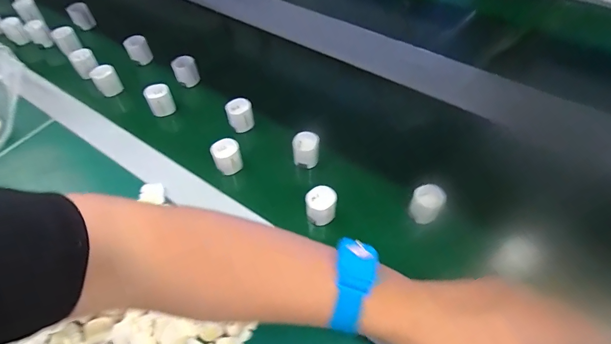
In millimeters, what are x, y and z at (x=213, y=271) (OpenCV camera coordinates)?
(-63, 68, 248)

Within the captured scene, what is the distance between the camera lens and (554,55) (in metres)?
0.85

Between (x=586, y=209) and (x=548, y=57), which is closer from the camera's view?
(x=586, y=209)

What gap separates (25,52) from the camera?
0.65m

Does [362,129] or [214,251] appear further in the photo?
[362,129]

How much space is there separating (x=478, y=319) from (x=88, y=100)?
0.62m

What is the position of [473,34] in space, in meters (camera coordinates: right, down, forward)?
(0.411, -0.337, 0.891)

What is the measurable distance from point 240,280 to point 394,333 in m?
0.11

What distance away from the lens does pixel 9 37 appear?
0.63 meters

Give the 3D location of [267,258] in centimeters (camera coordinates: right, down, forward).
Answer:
(-2.7, 6.1, 25.6)

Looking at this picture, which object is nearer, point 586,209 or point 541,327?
point 541,327

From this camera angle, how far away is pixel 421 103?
35.26 inches

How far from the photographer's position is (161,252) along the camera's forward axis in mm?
240

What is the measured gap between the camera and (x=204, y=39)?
1.03 m

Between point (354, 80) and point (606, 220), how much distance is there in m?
0.54

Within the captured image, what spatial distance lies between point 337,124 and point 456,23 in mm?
377

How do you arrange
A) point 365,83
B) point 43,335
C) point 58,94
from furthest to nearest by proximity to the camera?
1. point 365,83
2. point 58,94
3. point 43,335

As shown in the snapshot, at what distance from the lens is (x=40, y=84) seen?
54.7 centimetres

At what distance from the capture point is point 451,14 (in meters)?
0.87

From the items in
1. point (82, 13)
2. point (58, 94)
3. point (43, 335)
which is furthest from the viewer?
point (82, 13)

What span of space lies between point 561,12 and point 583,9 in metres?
0.04

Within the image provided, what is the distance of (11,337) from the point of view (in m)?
0.22

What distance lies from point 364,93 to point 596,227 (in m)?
0.53
